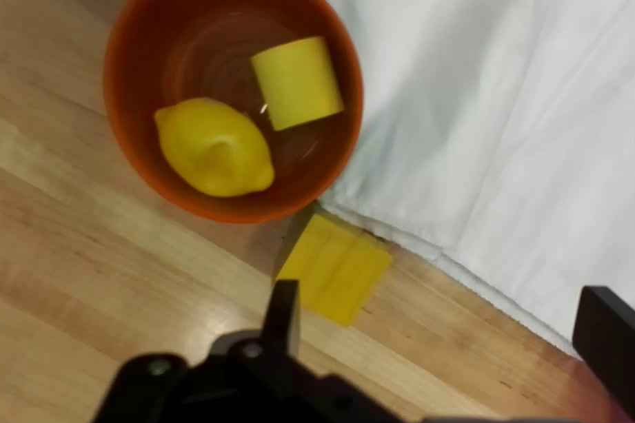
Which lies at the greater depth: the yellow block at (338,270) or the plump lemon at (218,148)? The yellow block.
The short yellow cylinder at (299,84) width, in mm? 35 millimeters.
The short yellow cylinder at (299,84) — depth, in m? 0.231 meters.
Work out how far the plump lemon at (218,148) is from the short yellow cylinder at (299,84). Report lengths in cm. 4.8 centimeters.
